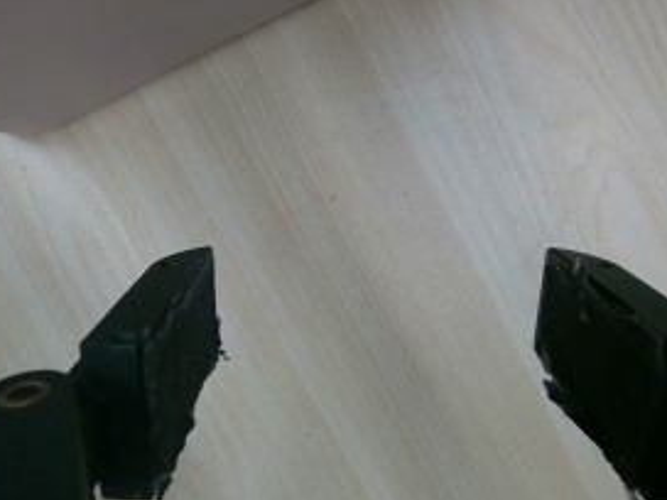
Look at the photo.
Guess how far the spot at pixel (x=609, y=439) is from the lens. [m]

Maybe 0.079 m.

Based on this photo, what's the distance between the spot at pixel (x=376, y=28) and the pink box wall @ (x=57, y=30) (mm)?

Close to 116 mm.

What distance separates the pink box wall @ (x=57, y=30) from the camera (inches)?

Roughly 4.8 in.

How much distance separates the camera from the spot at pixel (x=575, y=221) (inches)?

Maybe 8.4 in.

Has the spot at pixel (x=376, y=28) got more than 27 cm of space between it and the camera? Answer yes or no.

No

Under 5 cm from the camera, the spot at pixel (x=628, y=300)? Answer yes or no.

No

